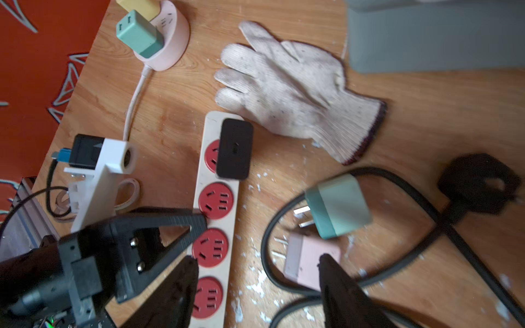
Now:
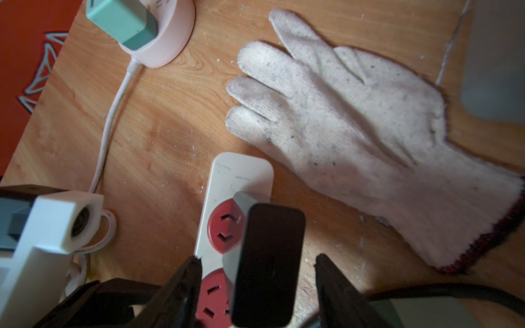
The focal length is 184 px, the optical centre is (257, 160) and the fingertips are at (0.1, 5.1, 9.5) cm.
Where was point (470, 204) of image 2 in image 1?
[357, 122]
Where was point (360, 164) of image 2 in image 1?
[295, 107]
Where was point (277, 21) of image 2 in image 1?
[244, 28]
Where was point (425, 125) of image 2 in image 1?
[331, 81]
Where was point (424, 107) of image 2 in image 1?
[330, 70]
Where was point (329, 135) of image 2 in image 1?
[277, 94]
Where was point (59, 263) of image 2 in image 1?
[114, 182]
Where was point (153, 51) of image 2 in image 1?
[161, 58]
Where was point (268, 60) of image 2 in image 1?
[241, 55]
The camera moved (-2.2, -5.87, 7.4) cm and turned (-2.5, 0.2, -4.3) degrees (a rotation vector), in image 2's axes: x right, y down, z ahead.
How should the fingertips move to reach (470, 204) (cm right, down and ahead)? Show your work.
In image 1: (357, 122)
Lens distortion: small
Corrected for the turn = (357, 122) rotated by (2.5, -0.2, 4.3) degrees = (360, 121)
Disparity in x = 360 - 470 = -110 px
Pixels from centre = 360 - 257 = 103 px
Depth = (focal length × move right - pixels from centre × move ahead) / disparity = (184 × (-2.2) - 103 × 7.4) / (-110) = (-404.8 - 762.2) / (-110) = -1167 / (-110) = 10.6 cm
Right of the camera ≈ 12.4 cm
Down from the camera ≈ 2.4 cm
From the fingertips = (right, down, depth) - fingertips = (12.4, 2.4, 10.6) - (0.1, 5.1, 9.5) = (12.3, -2.7, 1.1) cm
Between the fingers? no
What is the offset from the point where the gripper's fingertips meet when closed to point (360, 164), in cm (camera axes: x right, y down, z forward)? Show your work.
In image 1: (295, 107)
Lens distortion: small, but non-square pixels can throw off triangulation
Depth ≈ 11.4 cm
Right of the camera = (x - centre x) × depth / focal length = (360 - 257) × 11.4 / 184 = 6.4 cm
Down from the camera = (y - centre y) × depth / focal length = (164 - 160) × 11.4 / 184 = 0.2 cm
From the fingertips = (right, down, depth) - fingertips = (6.4, 0.2, 11.4) - (0.1, 5.1, 9.5) = (6.3, -4.9, 1.9) cm
Between the fingers? no
